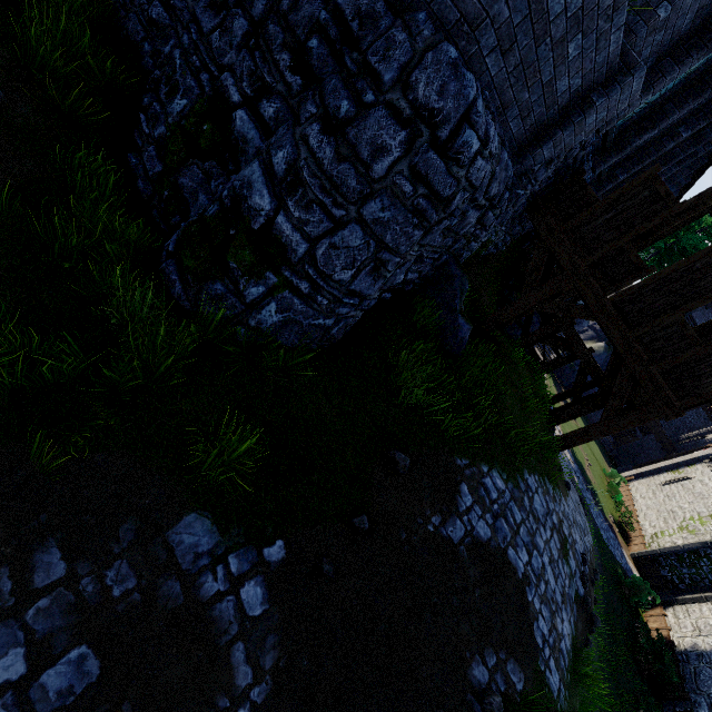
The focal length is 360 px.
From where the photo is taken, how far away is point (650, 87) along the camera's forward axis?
7.90 metres

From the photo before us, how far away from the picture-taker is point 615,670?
13.8 meters

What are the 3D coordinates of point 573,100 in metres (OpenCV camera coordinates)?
(3.66, -4.29, 5.98)

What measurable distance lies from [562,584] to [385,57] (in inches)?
344

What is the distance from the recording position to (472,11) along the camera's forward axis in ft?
12.5

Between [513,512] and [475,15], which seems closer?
[475,15]

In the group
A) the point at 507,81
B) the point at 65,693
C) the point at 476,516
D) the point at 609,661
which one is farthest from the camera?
the point at 609,661

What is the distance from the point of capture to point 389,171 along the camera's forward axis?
4031 mm

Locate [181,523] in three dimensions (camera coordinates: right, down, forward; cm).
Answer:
(-171, 165, 350)

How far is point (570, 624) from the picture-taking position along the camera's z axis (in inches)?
255

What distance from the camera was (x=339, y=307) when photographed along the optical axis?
4.90 metres

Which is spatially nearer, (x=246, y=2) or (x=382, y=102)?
(x=382, y=102)

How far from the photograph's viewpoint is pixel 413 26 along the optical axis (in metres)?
3.89

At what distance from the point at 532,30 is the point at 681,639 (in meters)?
27.0

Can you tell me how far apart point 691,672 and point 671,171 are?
22.8m

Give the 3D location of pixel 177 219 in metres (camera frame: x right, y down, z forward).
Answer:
(-2.72, -2.07, 5.42)

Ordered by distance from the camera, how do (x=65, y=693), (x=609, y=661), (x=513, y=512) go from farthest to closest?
1. (x=609, y=661)
2. (x=513, y=512)
3. (x=65, y=693)

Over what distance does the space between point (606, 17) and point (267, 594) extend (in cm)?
798

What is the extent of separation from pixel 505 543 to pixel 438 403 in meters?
2.46

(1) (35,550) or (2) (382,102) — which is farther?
(2) (382,102)

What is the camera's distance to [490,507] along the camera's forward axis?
5.90m

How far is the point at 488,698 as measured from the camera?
4.17 m

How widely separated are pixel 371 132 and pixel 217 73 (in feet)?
10.1
